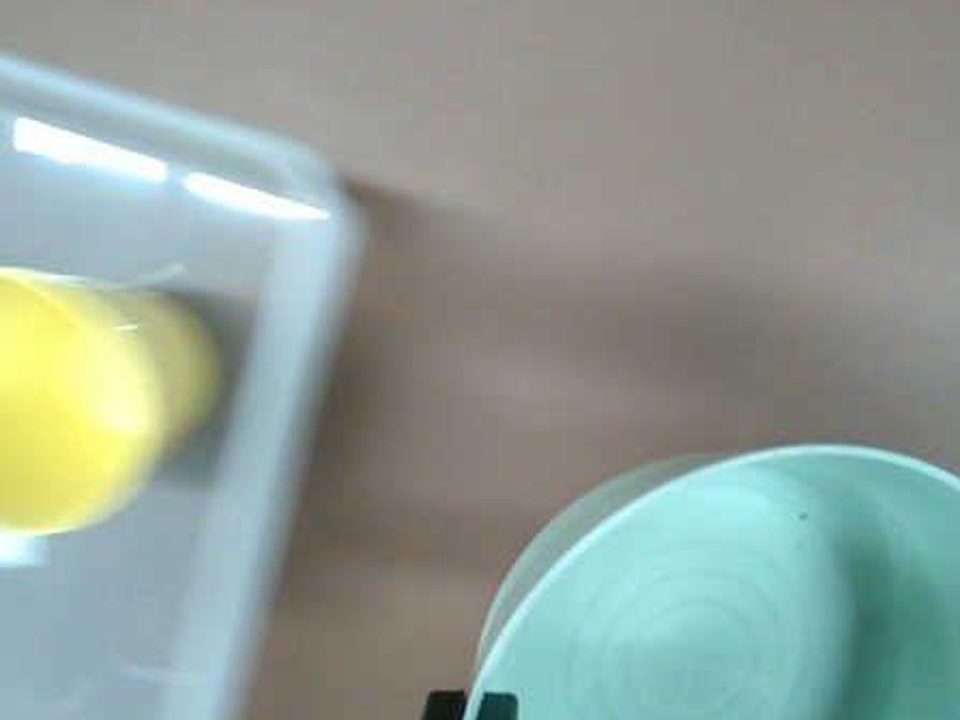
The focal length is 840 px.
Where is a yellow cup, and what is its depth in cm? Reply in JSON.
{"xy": [16, 394], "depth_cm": 27.7}
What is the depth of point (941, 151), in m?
0.30
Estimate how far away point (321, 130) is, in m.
0.29
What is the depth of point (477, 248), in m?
0.31
